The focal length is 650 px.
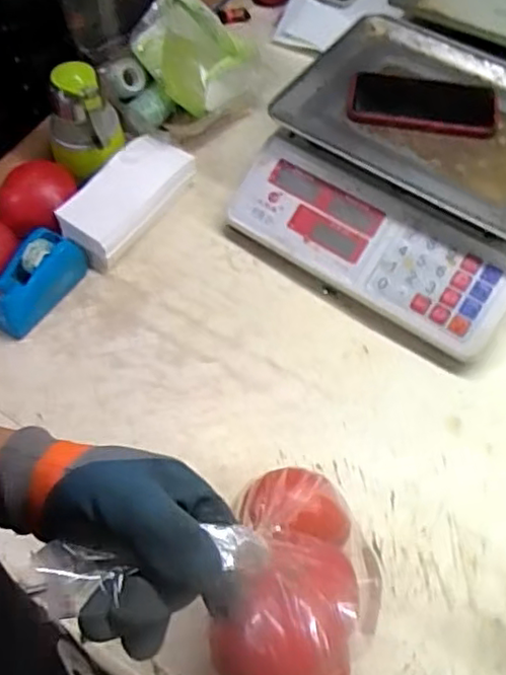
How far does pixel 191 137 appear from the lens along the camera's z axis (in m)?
0.826

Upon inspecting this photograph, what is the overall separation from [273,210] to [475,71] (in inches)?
11.47

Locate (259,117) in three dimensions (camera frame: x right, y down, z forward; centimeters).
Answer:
(0.8, -28.9, 84.6)

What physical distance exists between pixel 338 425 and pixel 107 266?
0.302m

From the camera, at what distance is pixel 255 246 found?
0.741 meters

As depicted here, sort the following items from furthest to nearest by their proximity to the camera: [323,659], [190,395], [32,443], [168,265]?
[168,265] > [190,395] > [323,659] > [32,443]

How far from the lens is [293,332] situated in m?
0.696

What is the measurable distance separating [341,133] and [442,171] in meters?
0.117

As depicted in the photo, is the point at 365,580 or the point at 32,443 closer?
the point at 32,443

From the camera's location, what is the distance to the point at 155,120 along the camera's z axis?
2.673 feet

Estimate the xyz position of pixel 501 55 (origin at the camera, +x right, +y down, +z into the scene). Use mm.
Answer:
(291, -331, 759)

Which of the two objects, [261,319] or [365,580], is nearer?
[365,580]

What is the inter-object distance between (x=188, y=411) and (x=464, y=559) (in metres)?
0.282

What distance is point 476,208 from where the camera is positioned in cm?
65.9

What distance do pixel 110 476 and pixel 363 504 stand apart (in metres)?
0.325

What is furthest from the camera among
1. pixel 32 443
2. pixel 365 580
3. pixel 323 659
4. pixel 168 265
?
pixel 168 265

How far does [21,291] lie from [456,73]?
0.550m

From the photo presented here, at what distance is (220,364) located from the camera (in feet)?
2.229

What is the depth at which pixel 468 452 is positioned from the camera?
63.6cm

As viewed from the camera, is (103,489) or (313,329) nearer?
(103,489)

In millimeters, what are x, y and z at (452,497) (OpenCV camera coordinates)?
(183, 146, 612)

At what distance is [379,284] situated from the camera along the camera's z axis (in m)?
0.681

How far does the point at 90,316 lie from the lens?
2.281 feet
